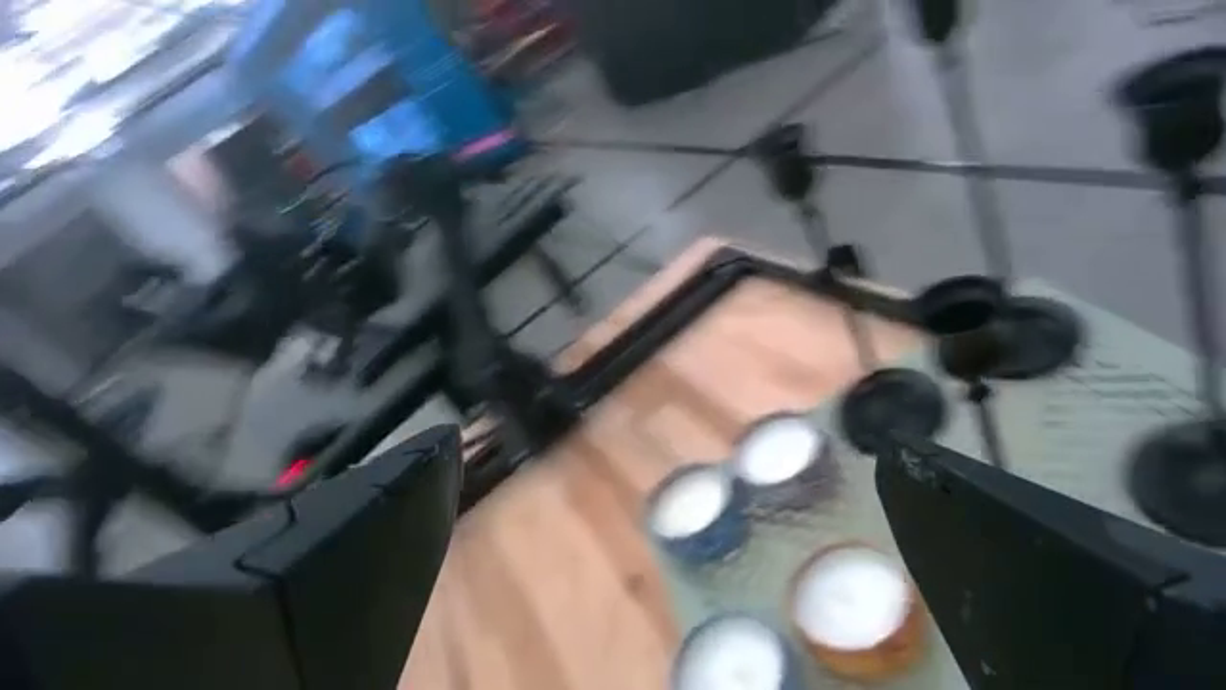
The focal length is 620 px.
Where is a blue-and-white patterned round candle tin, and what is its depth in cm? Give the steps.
Pixel: (696, 501)
Opposite edges: (666, 477), (733, 553)
Size in the image = √((733 − 666)² + (553 − 477)²) = 101 px
True size ≈ 6.6 cm
Depth = focal length × true size / size in the image = 620 × 6.6 / 101 = 40.5 cm
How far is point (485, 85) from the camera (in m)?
0.94
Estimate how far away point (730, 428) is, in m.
0.68
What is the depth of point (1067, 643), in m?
0.07
